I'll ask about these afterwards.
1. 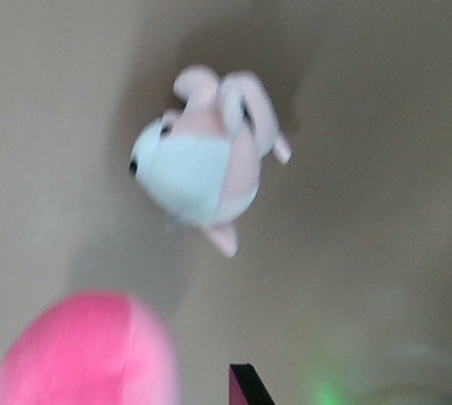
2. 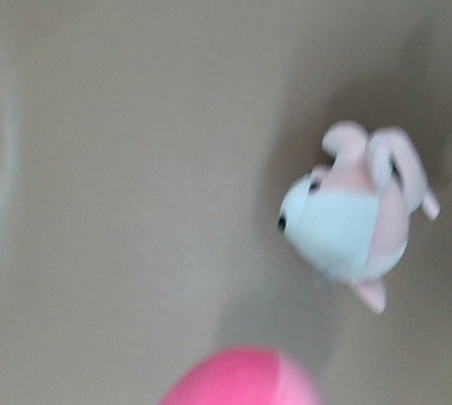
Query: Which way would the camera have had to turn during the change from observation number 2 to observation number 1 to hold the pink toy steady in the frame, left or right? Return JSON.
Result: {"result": "left"}
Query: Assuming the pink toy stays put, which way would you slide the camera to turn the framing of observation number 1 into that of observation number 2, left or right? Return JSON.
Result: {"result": "left"}
